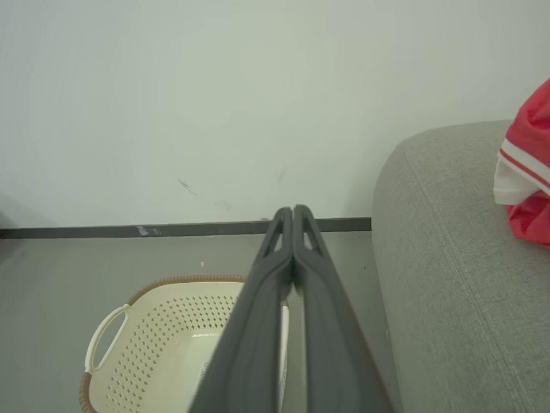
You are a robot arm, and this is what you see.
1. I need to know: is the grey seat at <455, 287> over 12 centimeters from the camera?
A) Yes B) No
A
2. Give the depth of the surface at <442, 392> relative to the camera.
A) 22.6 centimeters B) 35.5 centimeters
A
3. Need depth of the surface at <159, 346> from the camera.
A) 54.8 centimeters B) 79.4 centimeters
A
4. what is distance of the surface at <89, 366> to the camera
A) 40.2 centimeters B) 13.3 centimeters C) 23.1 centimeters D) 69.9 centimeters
A
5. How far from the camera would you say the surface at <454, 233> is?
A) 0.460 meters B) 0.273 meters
B
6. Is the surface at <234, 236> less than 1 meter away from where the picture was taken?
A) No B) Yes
B
